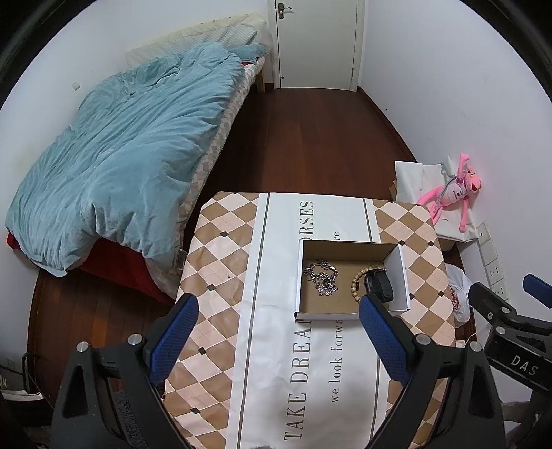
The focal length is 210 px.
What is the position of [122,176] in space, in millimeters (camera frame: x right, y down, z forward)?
(-332, -125, 352)

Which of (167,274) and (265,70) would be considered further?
(265,70)

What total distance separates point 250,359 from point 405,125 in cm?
160.9

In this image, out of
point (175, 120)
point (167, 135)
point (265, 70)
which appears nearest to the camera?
point (167, 135)

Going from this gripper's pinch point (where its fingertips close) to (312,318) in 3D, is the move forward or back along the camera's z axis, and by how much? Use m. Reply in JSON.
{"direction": "forward", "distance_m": 0.200}

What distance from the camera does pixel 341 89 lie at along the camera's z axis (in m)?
1.936

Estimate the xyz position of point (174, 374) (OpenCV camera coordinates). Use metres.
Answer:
(-0.186, 0.252, 0.289)

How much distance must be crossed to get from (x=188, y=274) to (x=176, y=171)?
0.245 meters

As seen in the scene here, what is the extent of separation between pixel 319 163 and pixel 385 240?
0.931 metres

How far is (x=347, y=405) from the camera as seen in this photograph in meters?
0.254

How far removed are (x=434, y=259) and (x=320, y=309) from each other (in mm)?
289

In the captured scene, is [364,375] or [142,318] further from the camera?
[142,318]

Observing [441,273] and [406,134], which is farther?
[406,134]

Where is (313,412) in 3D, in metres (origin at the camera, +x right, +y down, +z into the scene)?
(0.059, 0.291, 0.253)

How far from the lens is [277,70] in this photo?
1762 mm

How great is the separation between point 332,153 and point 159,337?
4.617 ft

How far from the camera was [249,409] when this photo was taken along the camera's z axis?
26.1 centimetres

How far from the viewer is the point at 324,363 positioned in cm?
30.1

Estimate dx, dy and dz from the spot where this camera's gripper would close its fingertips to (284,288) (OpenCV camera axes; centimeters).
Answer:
(1.4, 6.2, 24.5)

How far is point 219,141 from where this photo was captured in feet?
2.262

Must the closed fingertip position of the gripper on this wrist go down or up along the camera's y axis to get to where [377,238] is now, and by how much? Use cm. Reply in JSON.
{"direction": "up", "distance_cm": 2.8}

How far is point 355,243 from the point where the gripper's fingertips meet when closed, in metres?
0.249

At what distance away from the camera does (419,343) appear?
0.063m

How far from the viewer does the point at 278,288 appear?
376 mm

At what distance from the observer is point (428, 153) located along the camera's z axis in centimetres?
95.6

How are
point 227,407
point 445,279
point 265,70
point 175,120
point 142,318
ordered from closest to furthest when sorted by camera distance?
1. point 227,407
2. point 445,279
3. point 175,120
4. point 142,318
5. point 265,70

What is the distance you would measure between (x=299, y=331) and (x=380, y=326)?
0.910 ft
